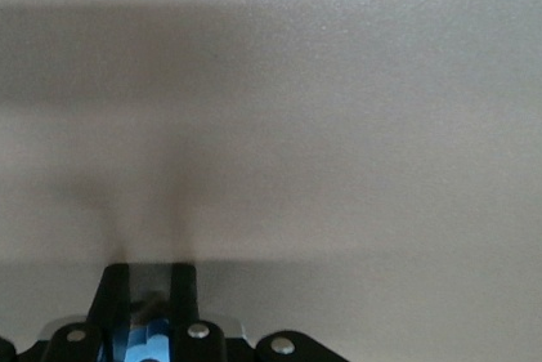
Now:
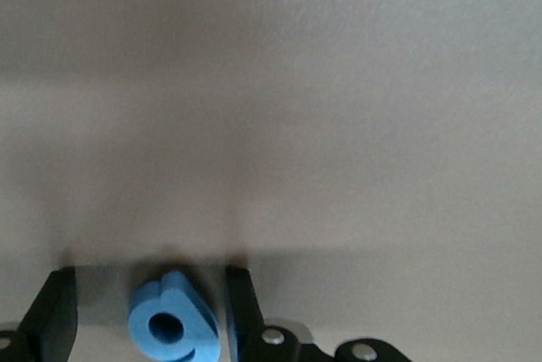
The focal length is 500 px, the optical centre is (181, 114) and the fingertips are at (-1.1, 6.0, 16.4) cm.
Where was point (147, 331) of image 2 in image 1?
out of view
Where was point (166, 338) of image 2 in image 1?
out of view
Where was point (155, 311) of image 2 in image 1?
[142, 356]
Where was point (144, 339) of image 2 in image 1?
out of view
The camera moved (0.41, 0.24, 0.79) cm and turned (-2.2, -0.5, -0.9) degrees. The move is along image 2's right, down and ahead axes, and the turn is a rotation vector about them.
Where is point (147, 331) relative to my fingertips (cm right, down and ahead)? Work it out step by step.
Match in image 1: out of view, so can't triangulate
Depth ≈ 14.6 cm
Right of the camera = (x - centre x) · depth / focal length = (147 - 181) · 14.6 / 500 = -1.0 cm
Down from the camera = (y - centre y) · depth / focal length = (331 - 114) · 14.6 / 500 = 6.3 cm
From the fingertips = (right, down, depth) - fingertips = (-1.0, 6.3, 14.6) - (-1.1, 6.0, 16.4) = (0.1, 0.3, -1.8) cm
Would closing now pinch that exact spot? yes
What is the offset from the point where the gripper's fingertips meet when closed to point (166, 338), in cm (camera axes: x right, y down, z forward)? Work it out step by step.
Match in image 1: out of view, so can't triangulate
Depth ≈ 14.9 cm
Right of the camera = (x - centre x) · depth / focal length = (166 - 181) · 14.9 / 500 = -0.4 cm
Down from the camera = (y - centre y) · depth / focal length = (338 - 114) · 14.9 / 500 = 6.7 cm
From the fingertips = (right, down, depth) - fingertips = (-0.4, 6.7, 14.9) - (-1.1, 6.0, 16.4) = (0.7, 0.7, -1.5) cm
Would closing now pinch that exact spot? yes
